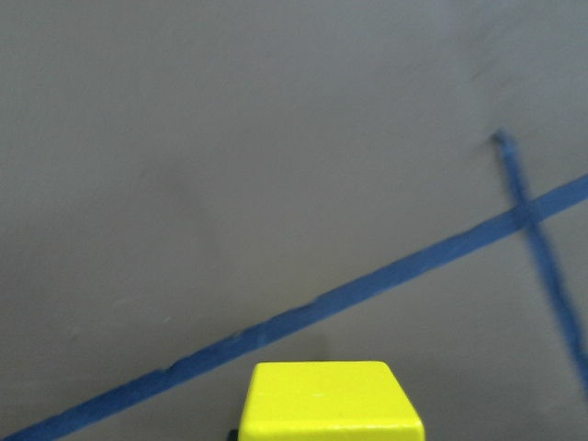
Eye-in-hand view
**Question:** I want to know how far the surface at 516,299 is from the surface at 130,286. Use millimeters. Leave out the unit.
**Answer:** 163

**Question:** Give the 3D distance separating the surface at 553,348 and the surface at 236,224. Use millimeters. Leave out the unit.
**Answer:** 146

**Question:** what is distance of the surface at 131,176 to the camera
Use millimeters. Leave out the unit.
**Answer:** 177

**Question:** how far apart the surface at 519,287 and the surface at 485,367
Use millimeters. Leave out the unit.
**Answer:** 38

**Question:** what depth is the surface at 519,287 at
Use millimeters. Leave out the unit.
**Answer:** 183

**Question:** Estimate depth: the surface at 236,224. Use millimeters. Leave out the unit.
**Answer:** 179

